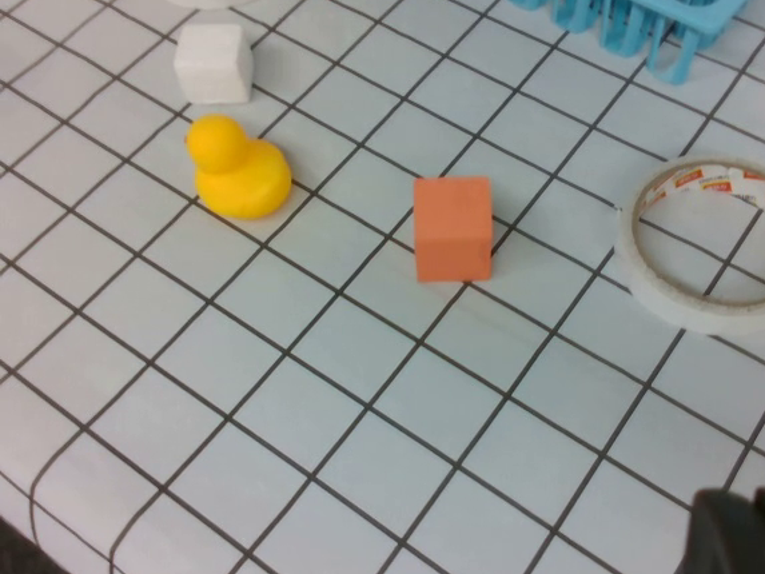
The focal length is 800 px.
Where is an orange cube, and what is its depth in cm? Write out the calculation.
Location: (451, 206)
Edges: (453, 178), (453, 279)
Apparent span = 279 − 178 = 101 px
Real span ≈ 4.9 cm
Depth = focal length × real span ÷ apparent span = 800 × 4.9 ÷ 101 = 38.8 cm
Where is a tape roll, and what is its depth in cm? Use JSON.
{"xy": [752, 183], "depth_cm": 40.7}
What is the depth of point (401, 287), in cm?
39.6
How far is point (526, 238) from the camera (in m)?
0.41
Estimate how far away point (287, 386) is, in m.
0.37
